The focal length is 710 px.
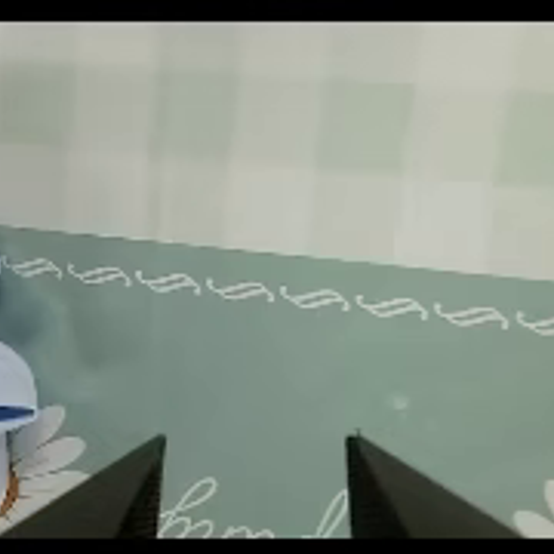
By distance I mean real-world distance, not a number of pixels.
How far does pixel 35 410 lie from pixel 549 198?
26.3cm

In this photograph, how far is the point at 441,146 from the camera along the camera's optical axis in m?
0.325

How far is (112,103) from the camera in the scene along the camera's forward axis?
34.8cm

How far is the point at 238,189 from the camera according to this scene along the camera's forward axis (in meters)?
0.340

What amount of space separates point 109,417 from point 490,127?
22.9 centimetres

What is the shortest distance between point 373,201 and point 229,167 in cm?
7.0

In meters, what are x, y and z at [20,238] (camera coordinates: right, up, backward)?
(-0.132, 0.020, -0.359)

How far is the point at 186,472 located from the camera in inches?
13.75

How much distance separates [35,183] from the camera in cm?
35.6

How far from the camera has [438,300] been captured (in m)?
0.328

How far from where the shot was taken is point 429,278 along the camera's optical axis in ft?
1.078

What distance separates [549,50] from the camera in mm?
317

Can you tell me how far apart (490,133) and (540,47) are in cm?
4.0

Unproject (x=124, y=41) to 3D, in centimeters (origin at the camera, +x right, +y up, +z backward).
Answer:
(-7.3, 11.3, -34.5)

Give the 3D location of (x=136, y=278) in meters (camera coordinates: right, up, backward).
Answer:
(-0.070, -0.001, -0.351)

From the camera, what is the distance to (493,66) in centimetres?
32.0

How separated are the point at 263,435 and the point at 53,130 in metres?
0.184

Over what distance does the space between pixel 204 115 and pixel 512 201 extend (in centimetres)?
14.7
